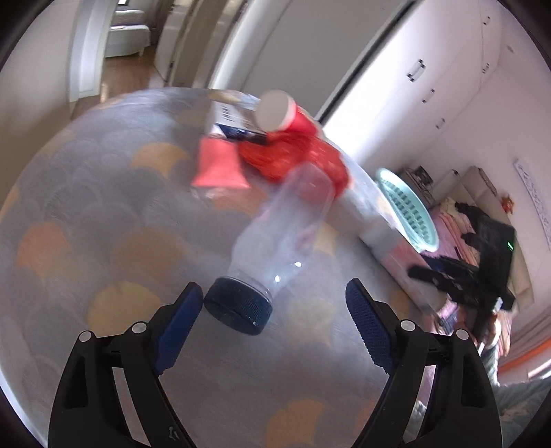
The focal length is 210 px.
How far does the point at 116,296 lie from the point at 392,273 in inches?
11.62

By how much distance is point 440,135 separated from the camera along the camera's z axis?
5.543ft

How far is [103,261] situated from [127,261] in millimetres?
20

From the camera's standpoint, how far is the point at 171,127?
0.210 m

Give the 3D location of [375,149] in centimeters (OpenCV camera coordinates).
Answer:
(65.0, -50.6, 119.4)

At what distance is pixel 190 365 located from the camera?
11.0cm

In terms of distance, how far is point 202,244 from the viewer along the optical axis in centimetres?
16.1

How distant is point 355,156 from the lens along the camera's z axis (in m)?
1.142

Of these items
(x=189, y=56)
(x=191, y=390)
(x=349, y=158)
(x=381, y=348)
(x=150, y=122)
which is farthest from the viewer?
(x=189, y=56)

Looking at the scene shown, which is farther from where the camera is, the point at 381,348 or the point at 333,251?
the point at 333,251

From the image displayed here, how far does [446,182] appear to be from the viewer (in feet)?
5.903

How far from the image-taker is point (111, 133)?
165 millimetres

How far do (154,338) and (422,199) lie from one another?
96.15 inches

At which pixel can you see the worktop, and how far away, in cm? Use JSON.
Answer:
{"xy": [103, 224], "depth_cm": 12.6}

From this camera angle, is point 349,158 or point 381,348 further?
point 349,158

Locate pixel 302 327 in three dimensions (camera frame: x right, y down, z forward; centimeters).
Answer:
(2.3, 8.3, 16.1)

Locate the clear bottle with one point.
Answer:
(282, 227)

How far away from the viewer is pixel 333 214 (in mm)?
259

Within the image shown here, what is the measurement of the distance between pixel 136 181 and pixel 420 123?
175.9 centimetres
